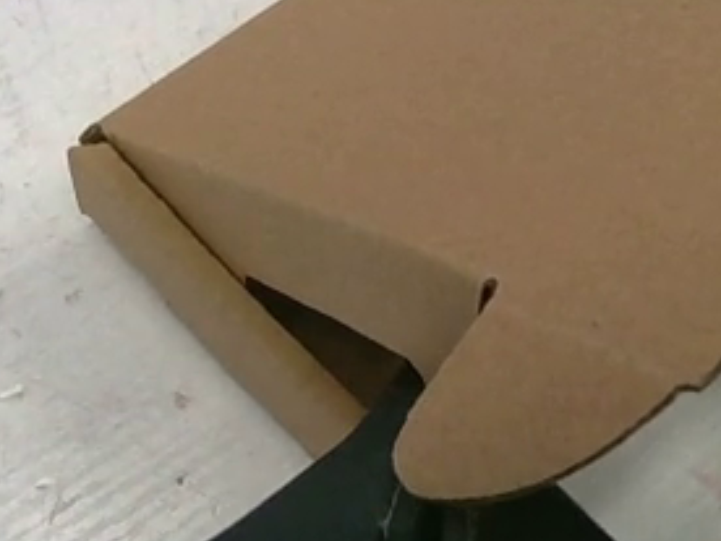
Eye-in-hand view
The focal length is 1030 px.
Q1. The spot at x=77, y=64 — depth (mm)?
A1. Estimated at 192 mm.

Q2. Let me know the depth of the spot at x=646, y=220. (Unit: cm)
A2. 10 cm or so.

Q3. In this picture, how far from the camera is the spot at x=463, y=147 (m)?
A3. Roughly 0.12 m.

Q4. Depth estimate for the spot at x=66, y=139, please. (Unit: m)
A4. The depth is 0.19 m.

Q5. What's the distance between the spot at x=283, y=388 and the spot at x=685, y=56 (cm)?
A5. About 7 cm, straight-line.

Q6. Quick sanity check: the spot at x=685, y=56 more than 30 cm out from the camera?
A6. no

